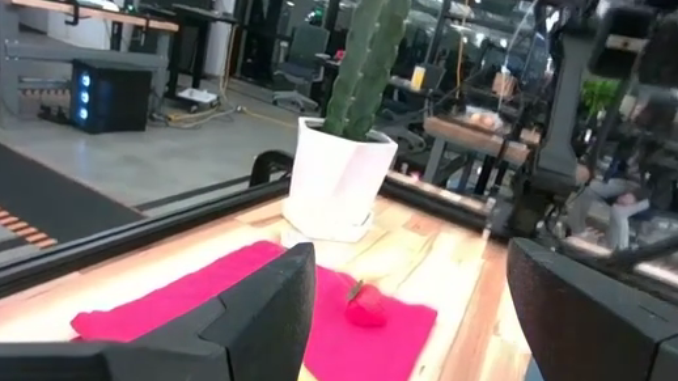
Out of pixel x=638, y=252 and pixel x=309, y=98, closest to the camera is pixel x=638, y=252.
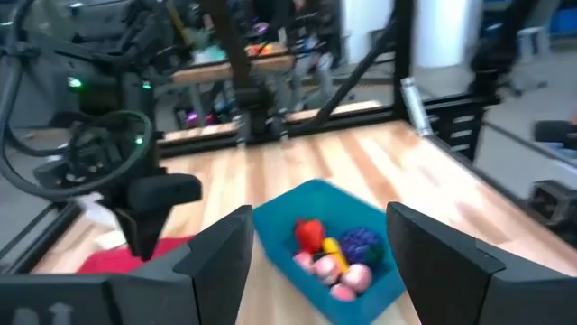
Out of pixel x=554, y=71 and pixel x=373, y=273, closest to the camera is pixel x=373, y=273.
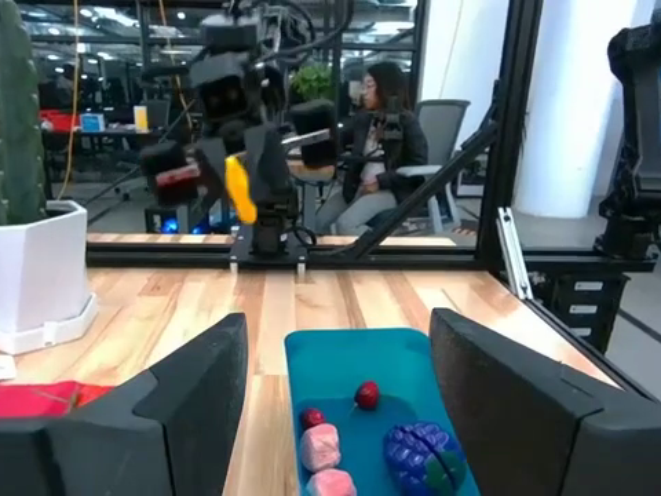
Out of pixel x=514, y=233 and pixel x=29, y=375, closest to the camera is pixel x=29, y=375.
